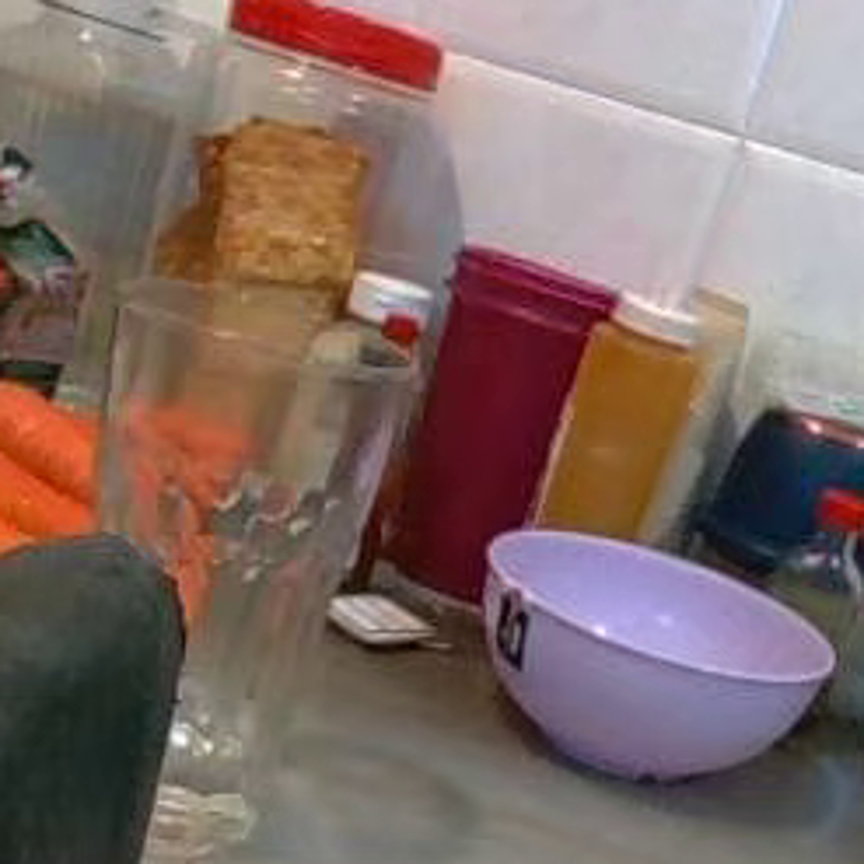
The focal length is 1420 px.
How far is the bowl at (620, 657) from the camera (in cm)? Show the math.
Physical size ≈ 12.1 cm
Opposite edges: (484, 612), (799, 717)
Size in pixels = sqrt((799 - 484)^2 + (717 - 612)^2) = 332 px
Depth = focal length * physical size / size in pixels = 1420 * 12.1 / 332 = 51.8 cm
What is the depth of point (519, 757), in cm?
52.3
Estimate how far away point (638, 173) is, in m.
0.721
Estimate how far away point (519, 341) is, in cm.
63.6
